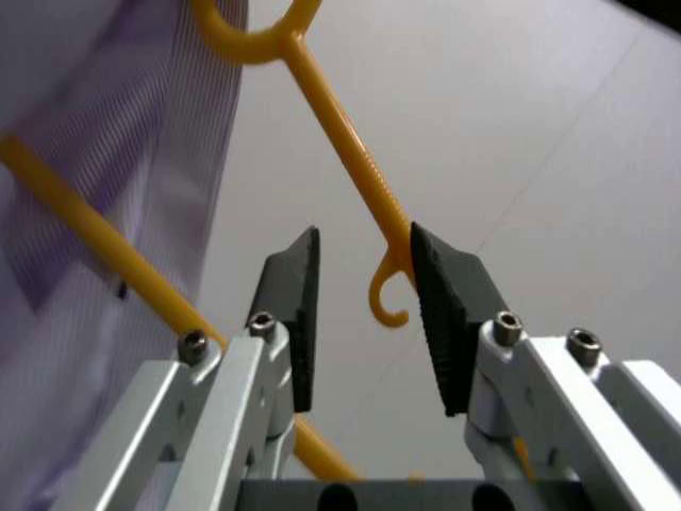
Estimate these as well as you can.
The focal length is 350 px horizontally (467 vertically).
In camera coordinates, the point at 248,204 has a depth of 753 mm.
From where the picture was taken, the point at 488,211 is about 737 mm away.
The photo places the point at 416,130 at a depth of 792 mm.
